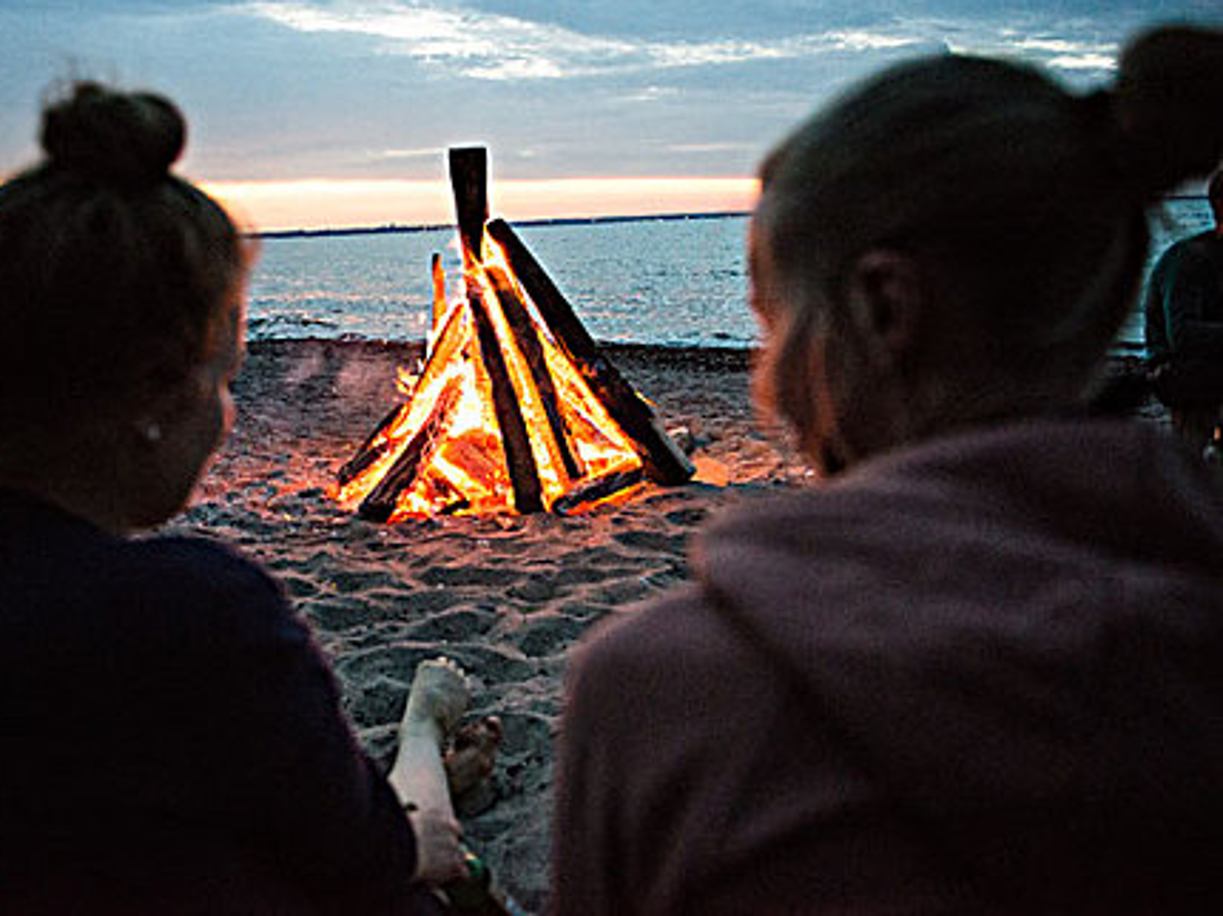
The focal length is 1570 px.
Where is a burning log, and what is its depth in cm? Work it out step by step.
Pixel: (507, 396)
Edge pixels: (473, 149), (521, 510)
Size in pixels = √((521 − 473)² + (510 − 149)²) = 364 px
Real size ≈ 115.0 cm
Distance from the camera = focal length × real size / size in pixels = 1570 × 115.0 / 364 = 496.0 cm
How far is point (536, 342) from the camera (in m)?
4.89
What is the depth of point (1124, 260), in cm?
206.0
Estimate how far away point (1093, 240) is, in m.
2.04
